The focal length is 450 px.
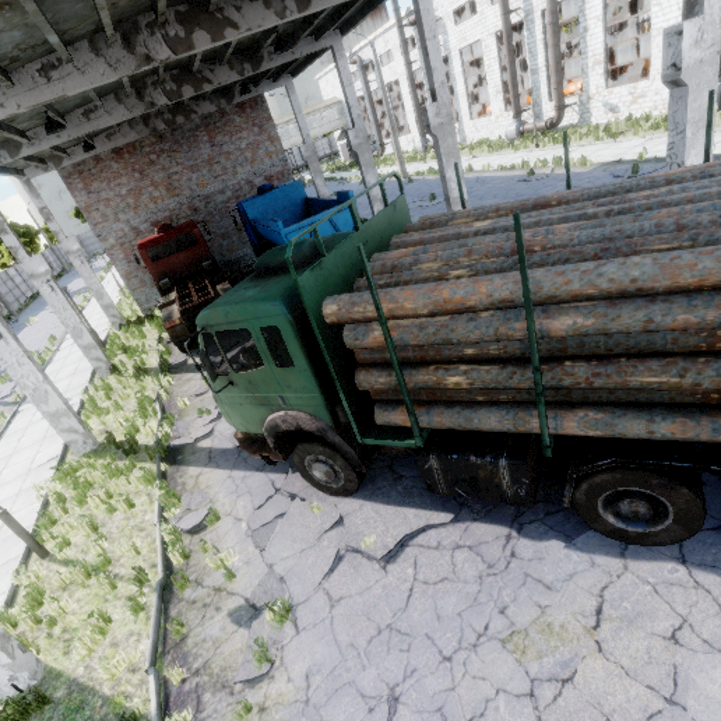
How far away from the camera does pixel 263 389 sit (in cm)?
668

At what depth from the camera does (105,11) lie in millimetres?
8093

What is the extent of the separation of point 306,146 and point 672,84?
65.1 feet

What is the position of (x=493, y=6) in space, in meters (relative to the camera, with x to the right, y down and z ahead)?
(9.13, -24.35, 33.01)

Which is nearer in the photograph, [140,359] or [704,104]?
[704,104]

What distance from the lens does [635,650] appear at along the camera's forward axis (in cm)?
441

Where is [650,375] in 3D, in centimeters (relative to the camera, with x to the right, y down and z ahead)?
(250, 14, 397)

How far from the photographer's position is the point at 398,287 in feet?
15.7

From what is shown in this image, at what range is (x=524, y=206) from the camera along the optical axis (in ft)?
19.6

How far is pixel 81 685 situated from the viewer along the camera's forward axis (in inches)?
230

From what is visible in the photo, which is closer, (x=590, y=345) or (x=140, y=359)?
(x=590, y=345)

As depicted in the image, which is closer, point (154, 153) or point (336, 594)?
point (336, 594)

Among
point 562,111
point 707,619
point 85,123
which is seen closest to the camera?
point 707,619

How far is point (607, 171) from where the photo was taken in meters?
19.8

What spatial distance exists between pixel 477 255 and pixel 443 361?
1.19 meters

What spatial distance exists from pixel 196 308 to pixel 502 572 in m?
13.6

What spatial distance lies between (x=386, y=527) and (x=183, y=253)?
17.9 metres

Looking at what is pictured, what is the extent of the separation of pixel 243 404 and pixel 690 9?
869cm

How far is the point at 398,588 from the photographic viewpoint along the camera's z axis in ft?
18.9

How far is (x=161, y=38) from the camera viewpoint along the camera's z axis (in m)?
10.0

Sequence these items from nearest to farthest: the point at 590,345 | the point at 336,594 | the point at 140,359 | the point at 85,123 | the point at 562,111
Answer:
the point at 590,345
the point at 336,594
the point at 85,123
the point at 140,359
the point at 562,111

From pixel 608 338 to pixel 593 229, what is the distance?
1.11 meters

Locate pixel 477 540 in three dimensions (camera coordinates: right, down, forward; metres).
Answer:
(1.59, 2.49, 6.07)
